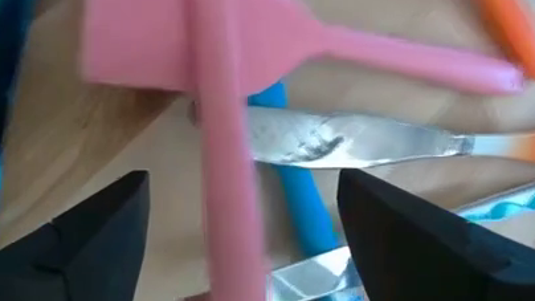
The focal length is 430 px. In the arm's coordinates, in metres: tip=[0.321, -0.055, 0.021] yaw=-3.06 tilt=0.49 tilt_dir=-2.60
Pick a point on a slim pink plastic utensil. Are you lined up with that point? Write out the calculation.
Slim pink plastic utensil: pixel (212, 110)
Spot straight below the gripper: (247, 188)
Offset right in the picture ≈ -0.008 m
Offset up in the picture ≈ 0.020 m
Picture right, in the arm's axes = (cos(yaw), sin(yaw)) = (cos(-3.06), sin(-3.06)) = (-0.997, -0.082)
Picture up, in the arm's axes = (-sin(yaw), cos(yaw)) = (0.082, -0.997)
Move = offset right × picture right + offset up × picture up = -0.008 × (-0.997, -0.082) + 0.020 × (0.082, -0.997) = (0.010, -0.019) m
Goal = tip + move = (0.321, -0.055) + (0.010, -0.019) = (0.331, -0.074) m
Length of the move = √(0.010² + (-0.019)²) = 0.021 m
Lined up (within 0.02 m)? 0.021 ≥ 0.02, so no
